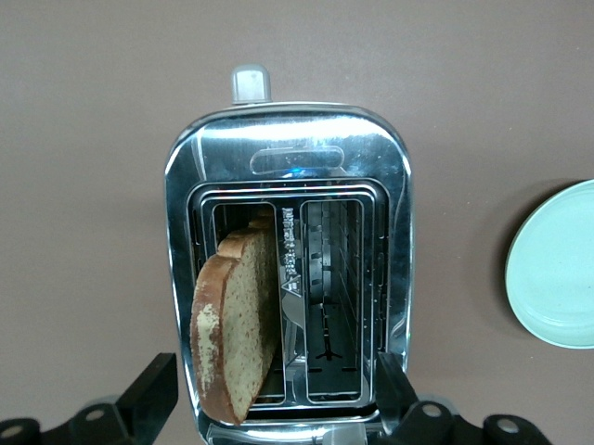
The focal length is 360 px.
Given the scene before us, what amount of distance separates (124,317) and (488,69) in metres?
0.488

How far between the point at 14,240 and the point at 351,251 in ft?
1.287

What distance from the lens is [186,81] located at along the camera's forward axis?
0.366 m

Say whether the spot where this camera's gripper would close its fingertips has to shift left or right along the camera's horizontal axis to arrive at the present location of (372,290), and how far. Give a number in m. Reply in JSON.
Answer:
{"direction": "right", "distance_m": 0.056}

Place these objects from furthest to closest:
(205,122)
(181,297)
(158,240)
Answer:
(158,240), (181,297), (205,122)

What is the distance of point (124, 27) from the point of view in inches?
13.94

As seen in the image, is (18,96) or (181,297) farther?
(18,96)

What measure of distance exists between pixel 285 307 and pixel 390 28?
0.296 meters

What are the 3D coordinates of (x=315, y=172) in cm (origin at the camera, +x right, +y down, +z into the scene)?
(0.9, -3.1, 20.5)

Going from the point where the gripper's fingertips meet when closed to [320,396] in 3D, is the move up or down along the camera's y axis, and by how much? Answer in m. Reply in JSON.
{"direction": "down", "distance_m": 0.055}

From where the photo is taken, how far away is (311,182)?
0.676 ft

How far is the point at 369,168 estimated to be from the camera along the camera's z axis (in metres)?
0.205

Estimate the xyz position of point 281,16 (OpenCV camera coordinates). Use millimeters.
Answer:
(-18, -208, 352)

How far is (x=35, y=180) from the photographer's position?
15.35 inches

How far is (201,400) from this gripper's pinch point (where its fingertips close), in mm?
59

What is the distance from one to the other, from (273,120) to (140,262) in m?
0.288

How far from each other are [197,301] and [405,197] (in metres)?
0.130

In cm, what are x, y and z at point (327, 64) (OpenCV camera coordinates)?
(2.8, -16.4, 36.2)

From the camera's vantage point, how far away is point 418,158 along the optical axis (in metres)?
0.385

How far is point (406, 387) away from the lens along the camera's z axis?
120 millimetres

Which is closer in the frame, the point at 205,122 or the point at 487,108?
the point at 205,122

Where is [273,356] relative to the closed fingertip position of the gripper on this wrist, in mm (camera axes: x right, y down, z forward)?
(-10, 35, 104)

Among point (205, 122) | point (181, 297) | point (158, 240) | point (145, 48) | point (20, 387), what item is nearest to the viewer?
point (205, 122)

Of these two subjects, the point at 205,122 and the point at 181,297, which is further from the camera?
the point at 181,297

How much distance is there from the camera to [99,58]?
361mm

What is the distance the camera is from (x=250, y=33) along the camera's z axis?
1.166 ft

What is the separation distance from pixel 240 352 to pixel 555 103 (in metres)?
0.396
